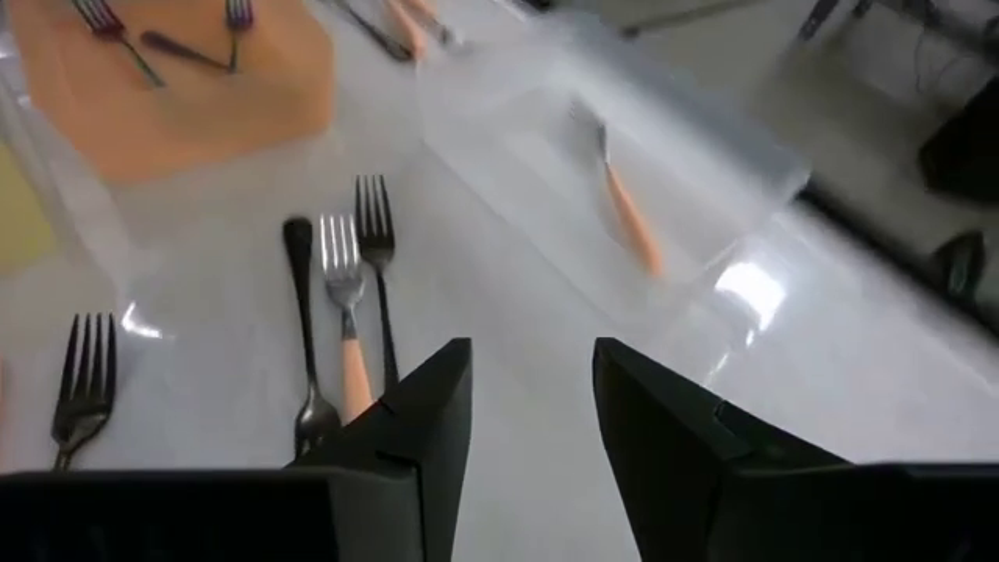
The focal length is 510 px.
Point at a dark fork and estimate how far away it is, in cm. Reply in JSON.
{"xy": [85, 403], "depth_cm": 26.2}
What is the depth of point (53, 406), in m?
0.262
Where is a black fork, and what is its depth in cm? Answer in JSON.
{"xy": [102, 28], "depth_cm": 43.7}
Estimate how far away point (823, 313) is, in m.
0.378
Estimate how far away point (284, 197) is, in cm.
36.7
